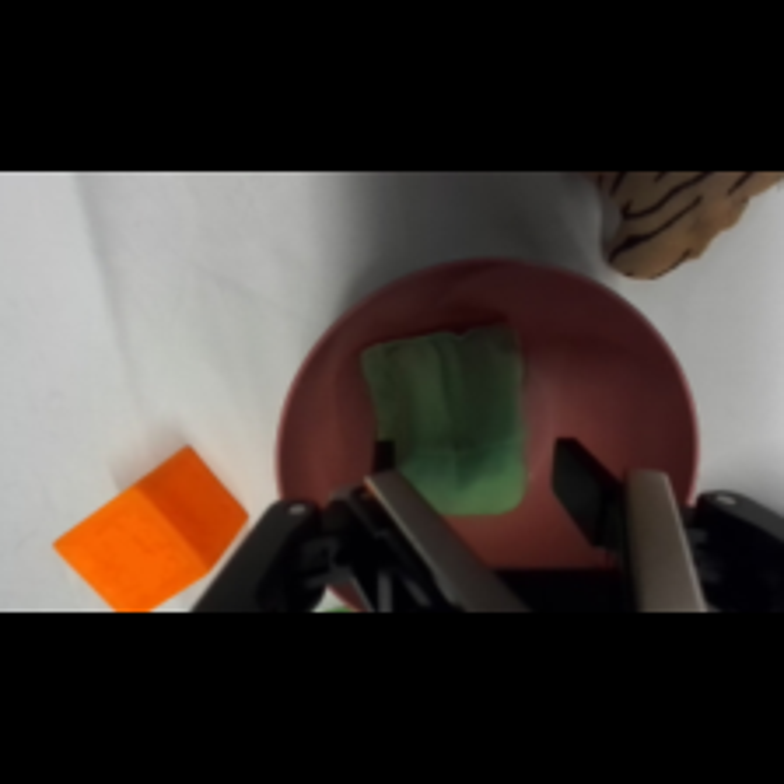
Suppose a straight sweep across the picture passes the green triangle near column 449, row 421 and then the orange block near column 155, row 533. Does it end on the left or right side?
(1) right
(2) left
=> 2
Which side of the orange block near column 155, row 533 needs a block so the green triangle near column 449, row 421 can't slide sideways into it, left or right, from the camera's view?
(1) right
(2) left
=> 1
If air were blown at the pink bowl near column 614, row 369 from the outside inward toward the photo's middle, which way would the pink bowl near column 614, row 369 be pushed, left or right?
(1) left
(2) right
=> 1
